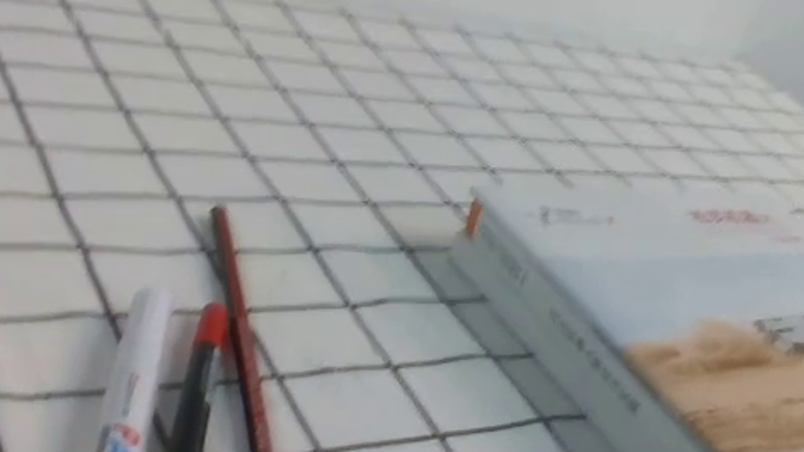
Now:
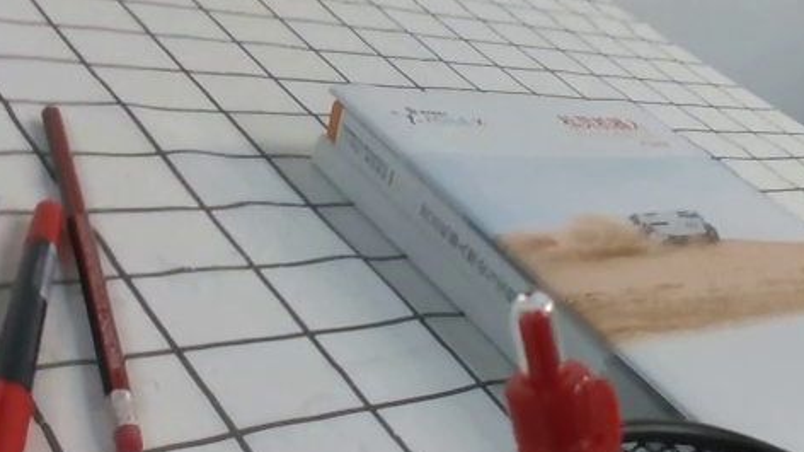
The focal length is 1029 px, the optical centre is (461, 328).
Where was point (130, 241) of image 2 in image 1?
[283, 340]
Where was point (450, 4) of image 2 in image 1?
[588, 79]
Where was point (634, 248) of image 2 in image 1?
[758, 357]
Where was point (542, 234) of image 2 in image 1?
[666, 344]
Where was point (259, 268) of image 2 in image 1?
[397, 368]
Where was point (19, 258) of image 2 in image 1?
[188, 359]
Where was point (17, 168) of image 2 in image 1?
[188, 267]
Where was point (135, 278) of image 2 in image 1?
[286, 379]
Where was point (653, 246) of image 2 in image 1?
[777, 355]
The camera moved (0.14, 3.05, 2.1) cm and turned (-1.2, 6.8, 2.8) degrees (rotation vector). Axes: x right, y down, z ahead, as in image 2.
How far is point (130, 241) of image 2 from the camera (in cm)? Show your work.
Match in image 1: (283, 340)
Lens distortion: small
Without the rotation = (283, 340) rotated by (1.2, -6.8, -2.8) degrees = (154, 330)
Parallax in y = 330 − 241 = 89 px
Pixels from centre = 330 − 328 = 2 px
Depth = (focal length × move down − pixels from centre × move ahead) / parallax = (1029 × 3.05 − 2 × 2.1) / 89 = (3138.45 − 4.2) / 89 = 3134.25 / 89 = 35.2 cm
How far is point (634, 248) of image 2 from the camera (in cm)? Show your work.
Match in image 1: (758, 357)
Lens distortion: small
Without the rotation = (758, 357) rotated by (1.2, -6.8, -2.8) degrees = (630, 324)
Parallax in y = 324 − 248 = 76 px
Pixels from centre = 324 − 328 = -4 px
Depth = (focal length × move down − pixels from centre × move ahead) / parallax = (1029 × 3.05 − (-4) × 2.1) / 76 = (3138.45 − (-8.4)) / 76 = 3146.85 / 76 = 41.4 cm
